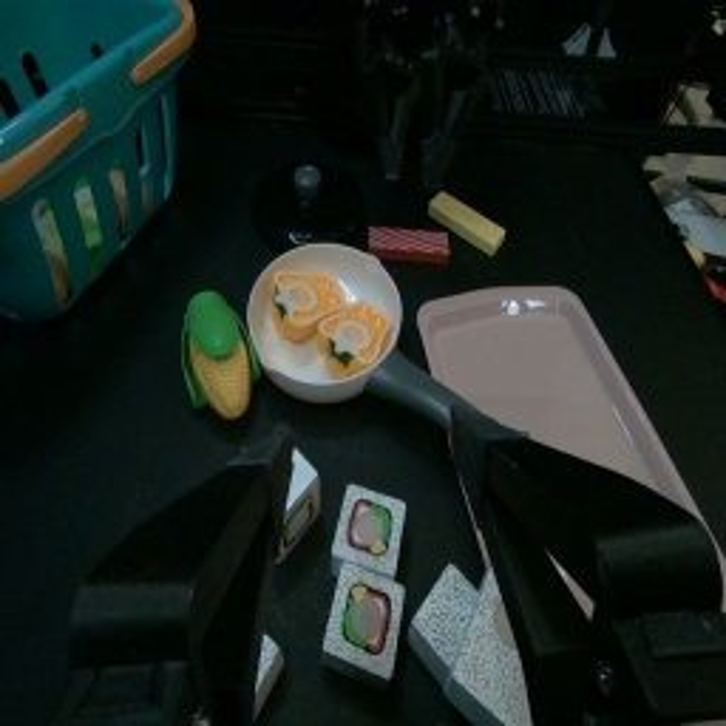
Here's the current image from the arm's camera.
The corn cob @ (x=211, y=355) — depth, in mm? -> 305
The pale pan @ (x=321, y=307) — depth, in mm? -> 353
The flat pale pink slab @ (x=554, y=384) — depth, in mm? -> 348
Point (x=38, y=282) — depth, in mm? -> 320
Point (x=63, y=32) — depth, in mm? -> 436
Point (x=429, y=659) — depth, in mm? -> 234
